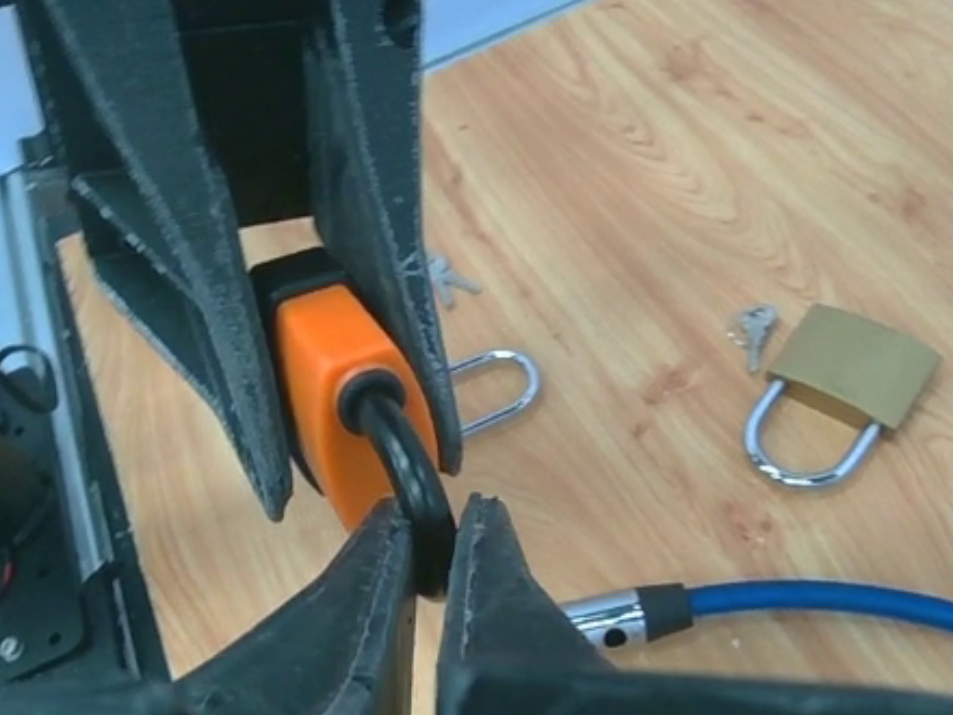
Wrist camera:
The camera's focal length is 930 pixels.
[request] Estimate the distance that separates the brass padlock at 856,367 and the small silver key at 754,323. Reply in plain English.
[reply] It comes to 5.8 centimeters.
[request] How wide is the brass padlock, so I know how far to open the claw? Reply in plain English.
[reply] Around 5.9 centimeters, I'd say.
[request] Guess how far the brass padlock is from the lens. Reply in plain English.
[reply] I'd say 45.0 centimeters.
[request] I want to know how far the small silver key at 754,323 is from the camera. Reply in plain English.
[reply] Estimated at 48.7 centimeters.
